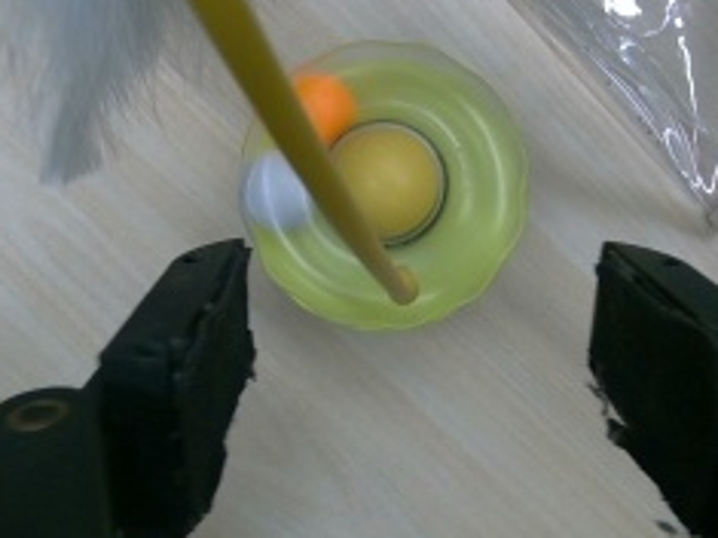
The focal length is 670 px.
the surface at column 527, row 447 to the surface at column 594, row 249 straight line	81 mm.
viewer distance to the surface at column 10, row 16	232 mm.
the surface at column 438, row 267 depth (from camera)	183 mm.
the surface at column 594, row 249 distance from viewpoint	255 mm.
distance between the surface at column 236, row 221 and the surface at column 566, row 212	125 mm.
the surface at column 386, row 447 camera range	254 mm.
